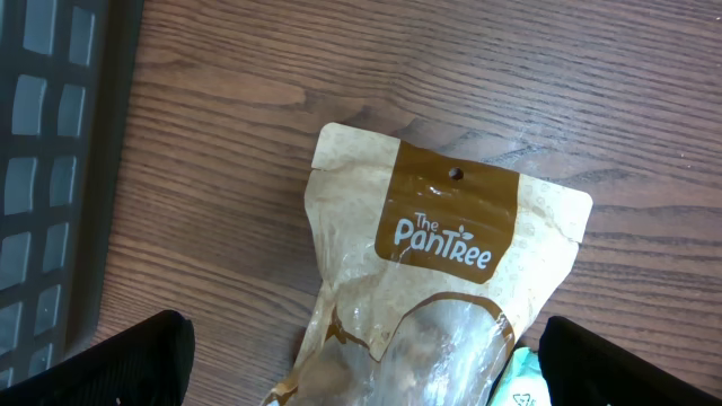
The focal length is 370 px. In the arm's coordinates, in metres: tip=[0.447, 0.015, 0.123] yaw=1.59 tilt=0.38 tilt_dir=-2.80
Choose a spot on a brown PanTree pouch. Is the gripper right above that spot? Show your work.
Brown PanTree pouch: pixel (447, 235)
Where the gripper would land: (382, 256)
Gap right in the picture ≈ 0.031 m
Gap up in the picture ≈ 0.010 m
Picture right, in the arm's axes = (cos(yaw), sin(yaw)) = (cos(1.59), sin(1.59)) = (-0.019, 1.000)
Picture up, in the arm's axes = (-sin(yaw), cos(yaw)) = (-1.000, -0.019)
Move = gap right × picture right + gap up × picture up = 0.031 × (-0.019, 1.000) + 0.010 × (-1.000, -0.019) = (-0.011, 0.031) m
Target = tip + move = (0.447, 0.015) + (-0.011, 0.031) = (0.436, 0.046) m
Distance to move = √((-0.011)² + 0.031²) = 0.033 m
Lined up (within 0.02 m)? 0.033 ≥ 0.02, so no
